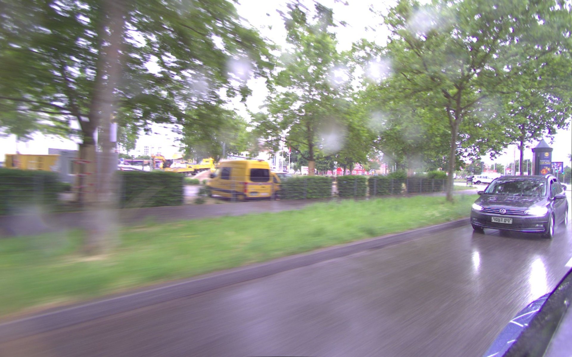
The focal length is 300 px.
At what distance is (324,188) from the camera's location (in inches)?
755

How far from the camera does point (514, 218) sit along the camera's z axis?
7.63 m

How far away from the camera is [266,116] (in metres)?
20.3

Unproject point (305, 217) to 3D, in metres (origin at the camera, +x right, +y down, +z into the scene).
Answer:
(0.78, 1.33, 9.69)

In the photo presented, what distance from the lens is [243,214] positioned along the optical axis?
10395 millimetres

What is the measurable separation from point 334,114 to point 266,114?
6.14 metres

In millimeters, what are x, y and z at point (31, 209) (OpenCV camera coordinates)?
(-8457, 1121, 9974)

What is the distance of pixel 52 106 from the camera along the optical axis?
32.1ft

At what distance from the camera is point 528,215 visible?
760cm

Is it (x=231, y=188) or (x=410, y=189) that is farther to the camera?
(x=410, y=189)

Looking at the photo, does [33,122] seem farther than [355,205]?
Yes

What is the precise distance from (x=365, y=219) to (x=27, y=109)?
16.7m

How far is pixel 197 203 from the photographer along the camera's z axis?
1354 centimetres

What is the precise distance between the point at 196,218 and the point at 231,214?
122 cm

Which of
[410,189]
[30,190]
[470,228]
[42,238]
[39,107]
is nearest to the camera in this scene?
[42,238]

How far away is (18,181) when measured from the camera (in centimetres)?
984

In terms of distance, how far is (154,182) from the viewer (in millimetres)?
12488

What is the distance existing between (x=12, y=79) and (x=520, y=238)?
12.7 metres

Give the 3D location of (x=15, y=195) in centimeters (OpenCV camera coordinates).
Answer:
(-879, 64, 974)

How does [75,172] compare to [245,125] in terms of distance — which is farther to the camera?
[245,125]

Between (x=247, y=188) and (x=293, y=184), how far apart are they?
283 cm

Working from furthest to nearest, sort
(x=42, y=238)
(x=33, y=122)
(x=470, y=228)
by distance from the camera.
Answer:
(x=33, y=122) > (x=470, y=228) > (x=42, y=238)

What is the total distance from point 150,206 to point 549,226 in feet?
43.4
